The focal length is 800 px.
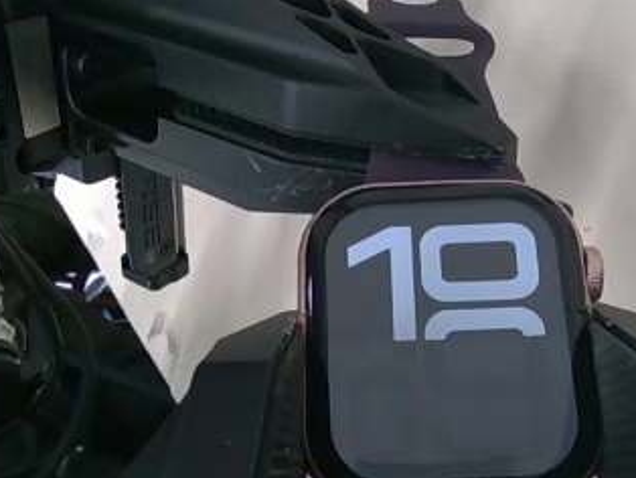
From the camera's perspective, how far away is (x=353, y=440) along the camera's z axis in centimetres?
9.2

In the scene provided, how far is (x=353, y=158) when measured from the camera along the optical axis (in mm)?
114

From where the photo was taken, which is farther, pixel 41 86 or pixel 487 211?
pixel 41 86

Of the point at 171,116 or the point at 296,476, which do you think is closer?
the point at 296,476

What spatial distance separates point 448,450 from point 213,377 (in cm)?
2.8

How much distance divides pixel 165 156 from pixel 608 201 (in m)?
0.10

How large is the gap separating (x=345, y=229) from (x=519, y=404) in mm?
30

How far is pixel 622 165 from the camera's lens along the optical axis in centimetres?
17.9

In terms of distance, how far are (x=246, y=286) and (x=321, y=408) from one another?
0.753 feet

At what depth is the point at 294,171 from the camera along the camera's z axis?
11.6 cm

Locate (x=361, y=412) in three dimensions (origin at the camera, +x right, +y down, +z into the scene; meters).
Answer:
(0.005, 0.020, 0.093)

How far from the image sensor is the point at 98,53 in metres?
0.12

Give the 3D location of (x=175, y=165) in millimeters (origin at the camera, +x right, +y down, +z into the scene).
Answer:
(-23, -12, 129)

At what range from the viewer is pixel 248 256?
327mm

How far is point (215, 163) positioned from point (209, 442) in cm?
6.1

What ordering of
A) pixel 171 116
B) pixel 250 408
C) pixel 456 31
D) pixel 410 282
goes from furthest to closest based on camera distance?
pixel 456 31, pixel 171 116, pixel 410 282, pixel 250 408

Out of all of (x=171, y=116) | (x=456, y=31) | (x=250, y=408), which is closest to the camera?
(x=250, y=408)

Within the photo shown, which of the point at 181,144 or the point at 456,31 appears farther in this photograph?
the point at 456,31

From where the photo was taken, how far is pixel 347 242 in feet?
0.33

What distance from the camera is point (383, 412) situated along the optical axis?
92 mm

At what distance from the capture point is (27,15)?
121 mm

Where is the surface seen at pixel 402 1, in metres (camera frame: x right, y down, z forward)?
(0.019, -0.053, 0.179)
